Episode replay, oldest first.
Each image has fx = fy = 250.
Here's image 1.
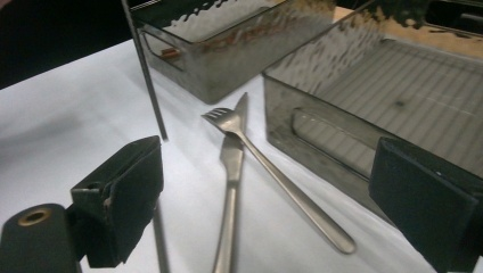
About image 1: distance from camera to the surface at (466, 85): 26.7 centimetres
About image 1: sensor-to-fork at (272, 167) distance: 21.1 centimetres
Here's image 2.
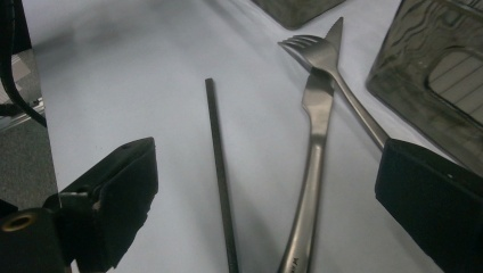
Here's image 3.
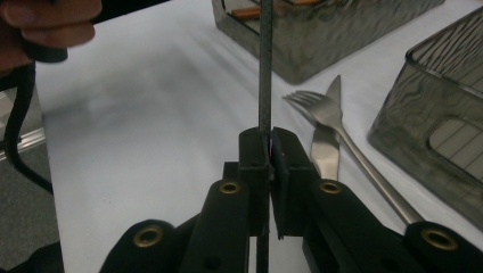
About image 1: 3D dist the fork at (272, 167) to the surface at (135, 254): 12.3 centimetres
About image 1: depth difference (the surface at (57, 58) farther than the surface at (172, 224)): 23.5 centimetres
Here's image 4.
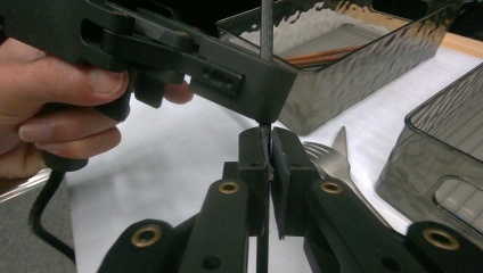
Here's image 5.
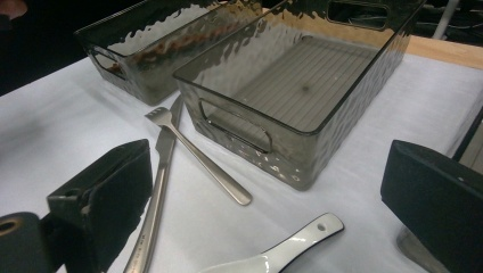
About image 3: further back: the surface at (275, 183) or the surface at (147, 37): the surface at (147, 37)
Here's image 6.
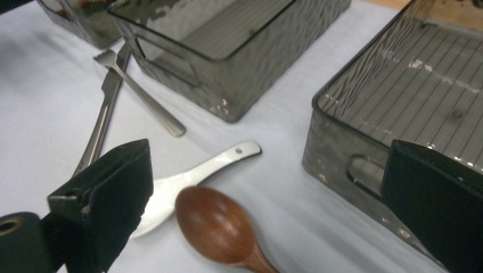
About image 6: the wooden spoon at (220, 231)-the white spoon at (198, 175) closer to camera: the wooden spoon
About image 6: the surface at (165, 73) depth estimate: 24.9 centimetres
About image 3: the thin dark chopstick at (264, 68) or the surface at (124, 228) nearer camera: the thin dark chopstick at (264, 68)
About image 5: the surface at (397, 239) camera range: 18.0 centimetres
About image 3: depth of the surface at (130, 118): 22.6 centimetres
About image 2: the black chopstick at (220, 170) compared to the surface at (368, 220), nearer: the surface at (368, 220)
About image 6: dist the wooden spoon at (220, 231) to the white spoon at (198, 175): 4.8 centimetres
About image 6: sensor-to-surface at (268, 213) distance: 18.6 centimetres
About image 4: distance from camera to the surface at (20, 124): 13.2 centimetres
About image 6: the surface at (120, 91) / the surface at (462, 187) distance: 29.7 centimetres
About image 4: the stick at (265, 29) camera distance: 9.6 centimetres
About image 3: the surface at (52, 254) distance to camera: 24.9 centimetres
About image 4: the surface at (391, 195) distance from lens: 18.7 centimetres
